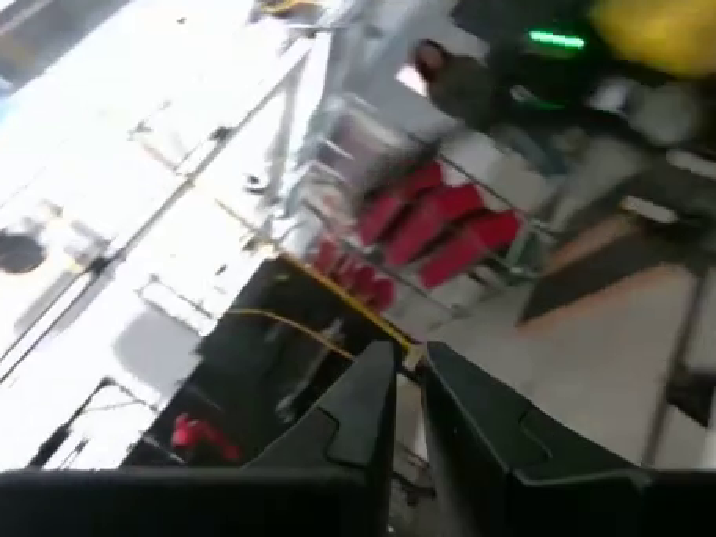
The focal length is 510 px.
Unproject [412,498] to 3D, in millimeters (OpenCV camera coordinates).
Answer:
(291, 1230, 2696)

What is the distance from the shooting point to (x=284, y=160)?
3.532 metres

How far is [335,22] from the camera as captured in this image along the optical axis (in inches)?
149.05

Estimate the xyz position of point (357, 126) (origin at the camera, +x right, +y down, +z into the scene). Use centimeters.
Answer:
(-0.3, -100.6, 361.1)

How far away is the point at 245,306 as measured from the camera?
2519 millimetres

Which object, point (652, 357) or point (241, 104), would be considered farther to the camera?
point (241, 104)

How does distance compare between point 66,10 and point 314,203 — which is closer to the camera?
point 66,10

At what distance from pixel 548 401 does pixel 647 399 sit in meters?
0.595

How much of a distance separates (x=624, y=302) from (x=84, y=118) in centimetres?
285.5

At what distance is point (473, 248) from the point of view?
3435 mm

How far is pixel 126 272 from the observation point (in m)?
2.978

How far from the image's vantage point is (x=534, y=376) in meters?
2.492

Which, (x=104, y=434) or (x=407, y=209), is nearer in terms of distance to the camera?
(x=104, y=434)

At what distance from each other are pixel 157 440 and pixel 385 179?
2134mm

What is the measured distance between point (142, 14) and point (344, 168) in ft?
4.951

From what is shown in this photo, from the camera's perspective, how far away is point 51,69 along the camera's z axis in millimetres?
2417

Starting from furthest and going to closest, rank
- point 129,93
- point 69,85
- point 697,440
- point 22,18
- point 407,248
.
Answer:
point 407,248, point 129,93, point 69,85, point 22,18, point 697,440

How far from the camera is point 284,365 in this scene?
2503 millimetres

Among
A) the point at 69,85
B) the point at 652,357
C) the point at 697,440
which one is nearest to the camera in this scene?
the point at 697,440

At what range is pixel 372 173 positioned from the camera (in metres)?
3.556

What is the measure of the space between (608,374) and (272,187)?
2387mm

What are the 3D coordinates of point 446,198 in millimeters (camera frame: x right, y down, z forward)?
(598, -469, 3413)

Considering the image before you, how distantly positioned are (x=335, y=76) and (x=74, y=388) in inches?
103.54
